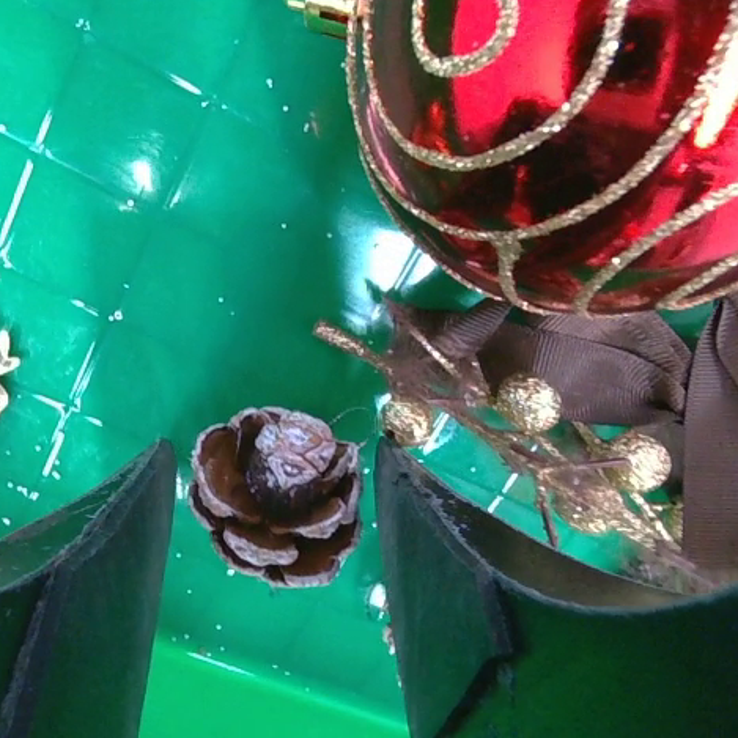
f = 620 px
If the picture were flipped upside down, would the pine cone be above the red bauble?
Yes
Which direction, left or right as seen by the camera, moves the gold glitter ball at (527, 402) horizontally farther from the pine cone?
Right
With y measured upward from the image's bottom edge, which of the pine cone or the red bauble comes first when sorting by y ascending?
The pine cone
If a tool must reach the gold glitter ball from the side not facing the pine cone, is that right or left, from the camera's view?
Right
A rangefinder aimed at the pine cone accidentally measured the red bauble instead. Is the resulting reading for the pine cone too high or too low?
Too low
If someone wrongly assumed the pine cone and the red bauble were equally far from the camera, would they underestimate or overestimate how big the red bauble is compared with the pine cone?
Overestimate
